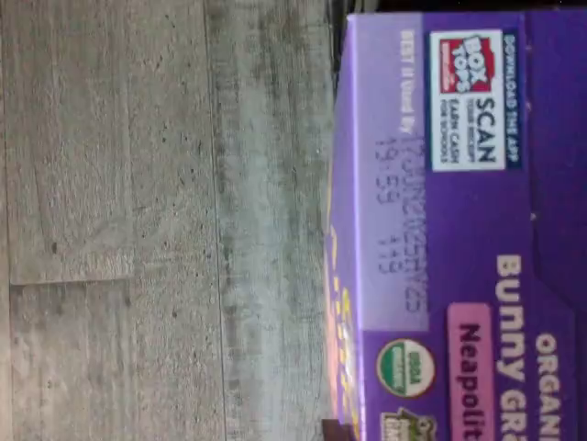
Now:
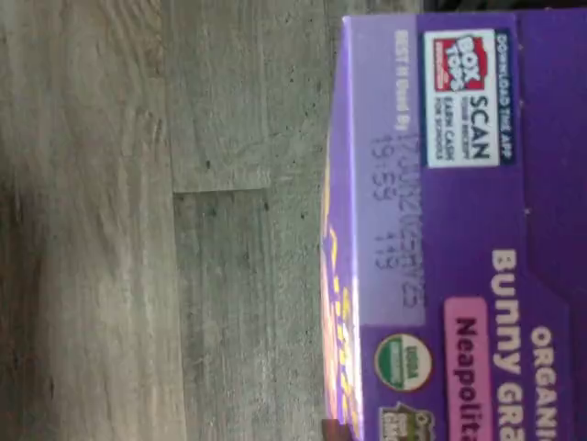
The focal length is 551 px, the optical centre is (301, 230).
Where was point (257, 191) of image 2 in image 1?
[116, 282]
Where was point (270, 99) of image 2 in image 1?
[135, 164]
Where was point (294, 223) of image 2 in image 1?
[164, 324]
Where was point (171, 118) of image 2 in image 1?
[10, 190]
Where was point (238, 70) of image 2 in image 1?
[96, 128]
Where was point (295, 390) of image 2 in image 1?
out of view
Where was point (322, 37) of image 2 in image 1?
[203, 85]
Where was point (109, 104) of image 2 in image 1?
out of view
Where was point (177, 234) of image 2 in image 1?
[13, 338]
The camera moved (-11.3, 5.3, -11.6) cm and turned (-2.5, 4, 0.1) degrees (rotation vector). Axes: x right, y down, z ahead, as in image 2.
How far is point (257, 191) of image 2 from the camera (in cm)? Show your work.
Match in image 1: (116, 282)
Lens distortion: small
Without the rotation = (116, 282) rotated by (2.5, -4, -0.1) degrees = (73, 259)
Parallax in x = 73 - 257 = -184 px
Pixels from centre = 73 - 301 = -228 px
Depth = (focal length * move right - pixels from centre * move ahead) / parallax = (551 * (-11.3) - (-228) * (-11.6)) / (-184) = (-6226.3 - 2644.8) / (-184) = -8871.1 / (-184) = 48.2 cm
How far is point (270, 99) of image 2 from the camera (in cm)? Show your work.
Match in image 1: (135, 164)
Lens distortion: small
Without the rotation = (135, 164) rotated by (2.5, -4, -0.1) degrees = (91, 138)
Parallax in x = 91 - 270 = -179 px
Pixels from centre = 91 - 301 = -210 px
Depth = (focal length * move right - pixels from centre * move ahead) / parallax = (551 * (-11.3) - (-210) * (-11.6)) / (-179) = (-6226.3 - 2436) / (-179) = -8662.3 / (-179) = 48.4 cm
